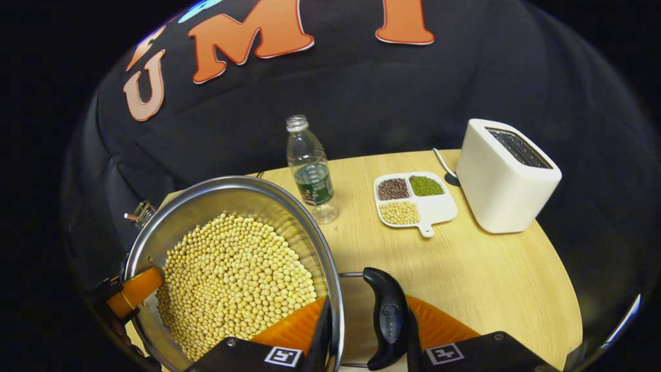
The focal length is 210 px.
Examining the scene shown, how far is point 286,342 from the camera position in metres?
0.07

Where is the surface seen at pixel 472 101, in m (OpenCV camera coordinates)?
(0.388, -0.295, 0.435)

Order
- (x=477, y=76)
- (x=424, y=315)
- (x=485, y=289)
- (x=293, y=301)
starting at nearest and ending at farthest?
(x=424, y=315) → (x=293, y=301) → (x=485, y=289) → (x=477, y=76)

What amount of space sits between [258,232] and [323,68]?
439 millimetres

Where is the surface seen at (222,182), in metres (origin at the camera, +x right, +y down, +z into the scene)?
(-0.126, -0.008, 0.216)

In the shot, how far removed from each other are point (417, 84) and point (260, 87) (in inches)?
15.74

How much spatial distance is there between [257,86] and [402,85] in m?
0.37

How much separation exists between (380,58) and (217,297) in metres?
0.58

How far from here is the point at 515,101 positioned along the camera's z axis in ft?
1.25

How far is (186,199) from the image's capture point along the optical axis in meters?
0.21

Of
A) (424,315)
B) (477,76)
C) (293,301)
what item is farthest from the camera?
(477,76)

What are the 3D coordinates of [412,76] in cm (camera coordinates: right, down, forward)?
(19.1, -32.5, 42.1)

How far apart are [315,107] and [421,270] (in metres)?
0.48

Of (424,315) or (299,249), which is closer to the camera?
(424,315)

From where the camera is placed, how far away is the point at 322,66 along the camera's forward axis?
0.42 m

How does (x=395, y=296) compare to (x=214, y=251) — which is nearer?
(x=395, y=296)

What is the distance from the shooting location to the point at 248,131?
1.785 feet

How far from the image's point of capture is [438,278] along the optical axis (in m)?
0.26

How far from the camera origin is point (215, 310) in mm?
150

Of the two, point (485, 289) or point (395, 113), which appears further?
point (395, 113)

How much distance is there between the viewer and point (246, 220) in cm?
23.0

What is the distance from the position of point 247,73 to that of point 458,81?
0.55 metres

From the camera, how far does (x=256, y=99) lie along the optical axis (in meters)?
0.48
